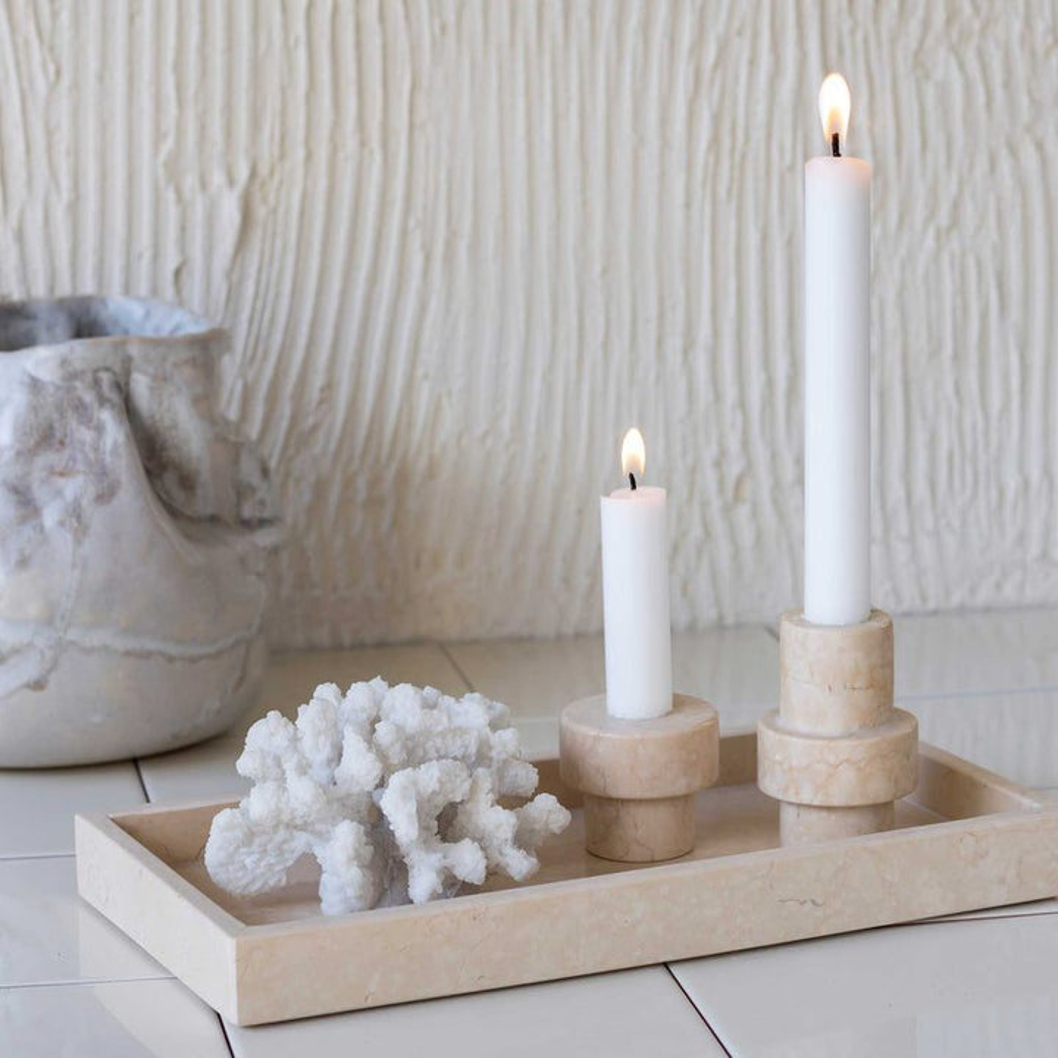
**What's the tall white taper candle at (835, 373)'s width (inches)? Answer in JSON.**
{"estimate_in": 0.8}

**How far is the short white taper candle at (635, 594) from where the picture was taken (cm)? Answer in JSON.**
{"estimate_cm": 96.9}

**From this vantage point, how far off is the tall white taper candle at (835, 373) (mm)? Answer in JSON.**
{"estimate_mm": 953}

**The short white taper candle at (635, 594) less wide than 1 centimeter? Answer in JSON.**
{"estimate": false}

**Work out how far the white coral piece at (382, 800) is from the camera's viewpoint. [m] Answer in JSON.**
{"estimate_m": 0.913}

